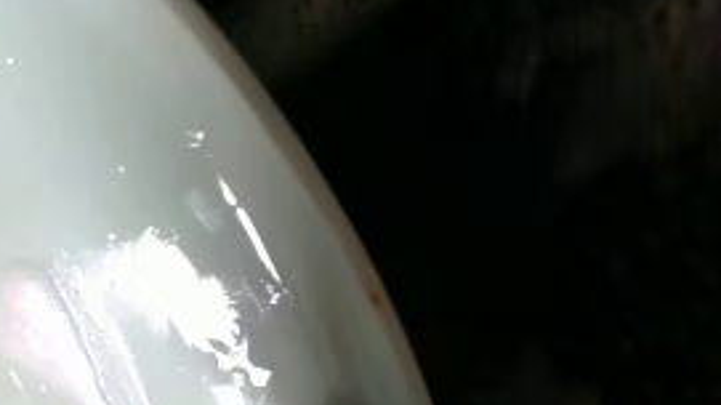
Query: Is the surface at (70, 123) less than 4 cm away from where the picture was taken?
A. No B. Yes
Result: A. No
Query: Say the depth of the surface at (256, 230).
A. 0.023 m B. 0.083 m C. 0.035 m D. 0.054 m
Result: B. 0.083 m
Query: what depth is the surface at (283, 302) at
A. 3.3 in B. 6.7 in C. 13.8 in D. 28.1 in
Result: A. 3.3 in
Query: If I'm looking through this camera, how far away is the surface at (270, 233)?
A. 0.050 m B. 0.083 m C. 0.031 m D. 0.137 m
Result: B. 0.083 m
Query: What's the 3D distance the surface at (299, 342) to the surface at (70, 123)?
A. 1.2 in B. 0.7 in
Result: A. 1.2 in
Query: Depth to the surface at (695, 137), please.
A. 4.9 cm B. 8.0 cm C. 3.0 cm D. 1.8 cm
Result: B. 8.0 cm
